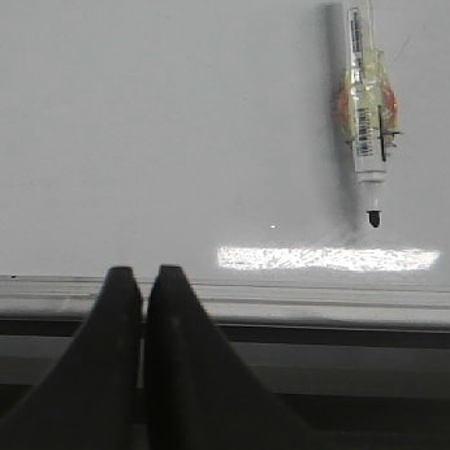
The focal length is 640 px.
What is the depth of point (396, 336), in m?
0.309
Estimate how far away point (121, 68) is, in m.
0.351
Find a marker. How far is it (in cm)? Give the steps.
Pixel: (368, 109)
Opposite edges: (341, 94), (391, 90)
Apparent size = √((391 − 341)² + (94 − 90)²) = 50 px
True size ≈ 2.5 cm
Distance from the camera = focal length × true size / apparent size = 640 × 2.5 / 50 = 32.0 cm
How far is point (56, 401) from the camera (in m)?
0.073
